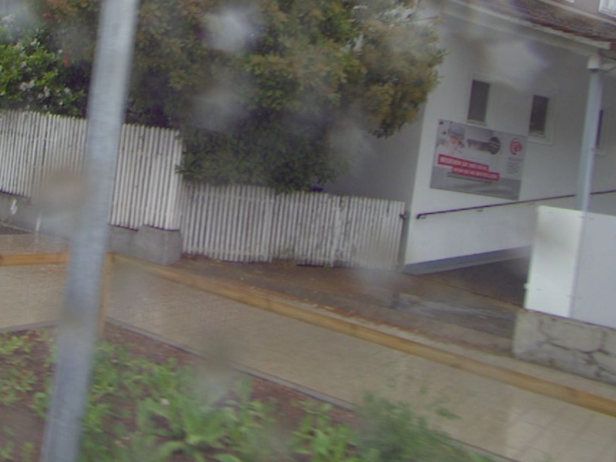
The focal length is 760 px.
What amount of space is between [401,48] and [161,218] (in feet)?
11.8

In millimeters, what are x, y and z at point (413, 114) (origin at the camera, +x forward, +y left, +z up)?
(9824, -1286, 1414)

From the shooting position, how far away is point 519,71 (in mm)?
12833

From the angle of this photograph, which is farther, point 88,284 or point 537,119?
point 537,119

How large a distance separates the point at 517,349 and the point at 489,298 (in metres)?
3.39

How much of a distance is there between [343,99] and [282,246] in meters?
2.25

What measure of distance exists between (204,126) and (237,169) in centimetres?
73

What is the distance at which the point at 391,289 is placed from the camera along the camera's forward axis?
10.1 m

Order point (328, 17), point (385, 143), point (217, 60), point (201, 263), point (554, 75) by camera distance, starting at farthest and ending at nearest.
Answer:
point (554, 75), point (385, 143), point (201, 263), point (328, 17), point (217, 60)

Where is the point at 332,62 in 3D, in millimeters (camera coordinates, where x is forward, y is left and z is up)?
(8725, -270, 1848)

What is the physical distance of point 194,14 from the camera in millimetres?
7741

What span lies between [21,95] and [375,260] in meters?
5.74

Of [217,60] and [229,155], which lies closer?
[217,60]

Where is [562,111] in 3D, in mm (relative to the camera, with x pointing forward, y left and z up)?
(13581, -4153, 1959)

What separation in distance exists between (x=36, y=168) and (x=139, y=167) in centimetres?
212

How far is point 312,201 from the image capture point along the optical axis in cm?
1072

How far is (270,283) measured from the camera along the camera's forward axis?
346 inches

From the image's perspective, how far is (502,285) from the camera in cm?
1138

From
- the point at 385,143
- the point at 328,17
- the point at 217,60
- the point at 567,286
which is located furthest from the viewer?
the point at 385,143

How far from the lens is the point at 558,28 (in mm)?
11092

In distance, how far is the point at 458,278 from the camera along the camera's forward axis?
38.6ft

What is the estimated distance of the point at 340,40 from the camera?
362 inches
